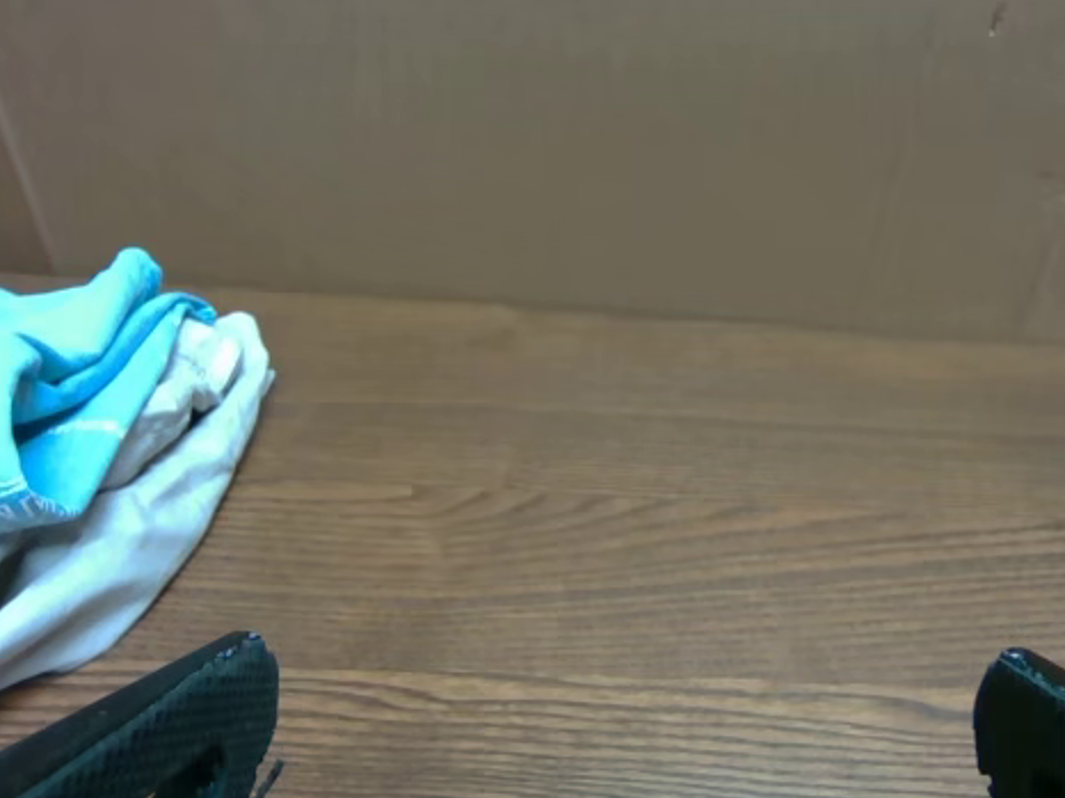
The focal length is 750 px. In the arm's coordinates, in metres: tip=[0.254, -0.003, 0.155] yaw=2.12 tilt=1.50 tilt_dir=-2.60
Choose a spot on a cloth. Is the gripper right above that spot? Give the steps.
Cloth: pixel (19, 602)
Going straight down, the gripper lands: below the image
Gap right in the image ≈ -0.200 m
Gap up in the image ≈ 0.123 m
Image right, in the arm's axes = (cos(yaw), sin(yaw)) = (cos(2.12), sin(2.12)) = (-0.522, 0.853)
Image up, in the arm's axes = (-sin(yaw), cos(yaw)) = (-0.853, -0.522)
Move = gap right × image right + gap up × image up = -0.200 × (-0.522, 0.853) + 0.123 × (-0.853, -0.522) = (-0.001, -0.235) m
New position = tip + move = (0.254, -0.003) + (-0.001, -0.235) = (0.253, -0.238) m
Length of the move = √((-0.001)² + (-0.235)²) = 0.235 m
Lined up (within 0.02 m)? 0.235 ≥ 0.02, so no
